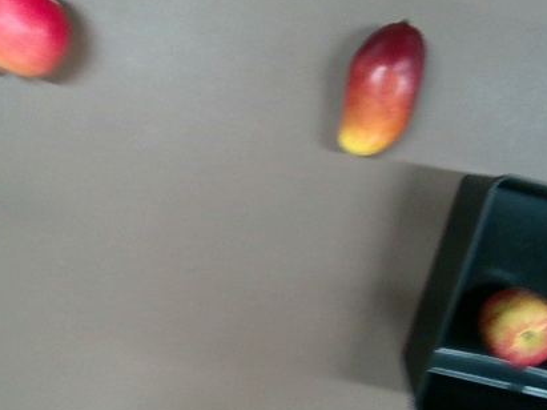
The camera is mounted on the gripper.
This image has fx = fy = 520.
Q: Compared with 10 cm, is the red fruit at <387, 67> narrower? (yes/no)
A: yes
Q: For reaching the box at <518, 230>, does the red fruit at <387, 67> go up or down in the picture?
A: down
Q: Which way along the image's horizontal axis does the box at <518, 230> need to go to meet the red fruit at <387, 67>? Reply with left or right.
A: left
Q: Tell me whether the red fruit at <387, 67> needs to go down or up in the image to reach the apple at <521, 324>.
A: down
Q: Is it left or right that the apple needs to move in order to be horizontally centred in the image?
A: left
